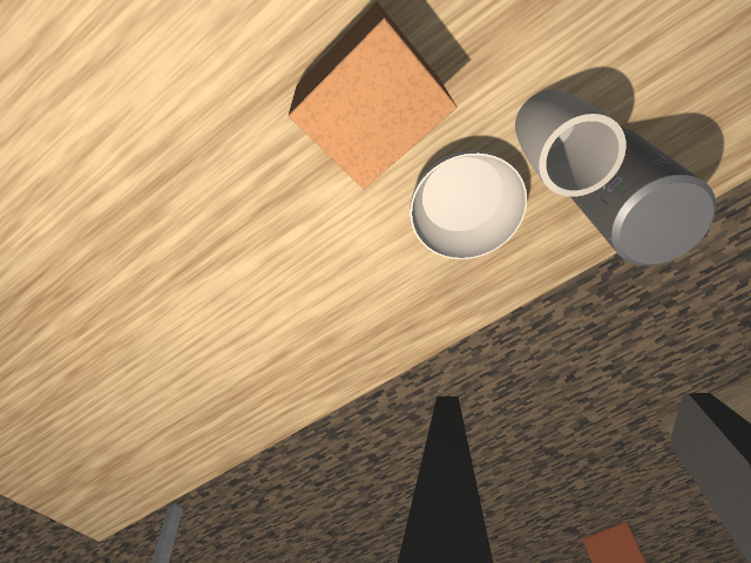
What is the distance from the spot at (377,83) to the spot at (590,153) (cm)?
approx. 18.4 cm
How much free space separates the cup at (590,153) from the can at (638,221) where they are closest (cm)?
approx. 0.5 cm
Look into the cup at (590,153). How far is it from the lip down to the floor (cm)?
approx. 7.4 cm
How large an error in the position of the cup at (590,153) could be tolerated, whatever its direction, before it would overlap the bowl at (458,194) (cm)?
approx. 1.2 cm
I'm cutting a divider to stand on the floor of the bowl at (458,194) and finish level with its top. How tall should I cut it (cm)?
approx. 2.7 cm
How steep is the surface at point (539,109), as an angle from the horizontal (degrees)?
approx. 86°
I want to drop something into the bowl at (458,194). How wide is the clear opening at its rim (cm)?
approx. 9.6 cm
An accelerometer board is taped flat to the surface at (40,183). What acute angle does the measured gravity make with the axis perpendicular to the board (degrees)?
approx. 0°
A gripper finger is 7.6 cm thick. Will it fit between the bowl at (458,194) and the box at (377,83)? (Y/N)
N
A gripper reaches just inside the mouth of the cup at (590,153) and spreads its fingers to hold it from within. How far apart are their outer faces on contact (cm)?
approx. 5.2 cm
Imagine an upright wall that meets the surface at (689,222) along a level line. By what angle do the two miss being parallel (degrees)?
approx. 90°
